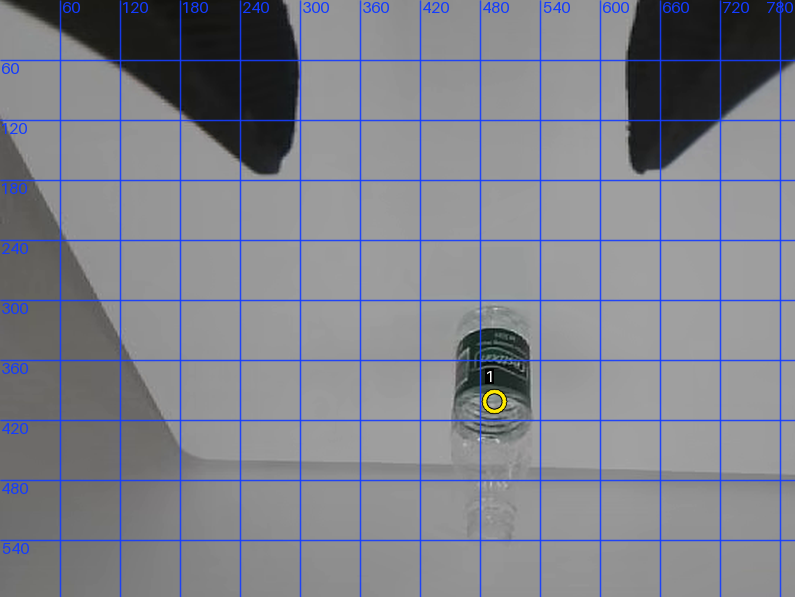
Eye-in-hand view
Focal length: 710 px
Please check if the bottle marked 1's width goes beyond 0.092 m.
no
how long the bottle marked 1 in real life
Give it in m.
Around 0.174 m, longest side.
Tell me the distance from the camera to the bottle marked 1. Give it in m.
Its depth is about 0.500 m.
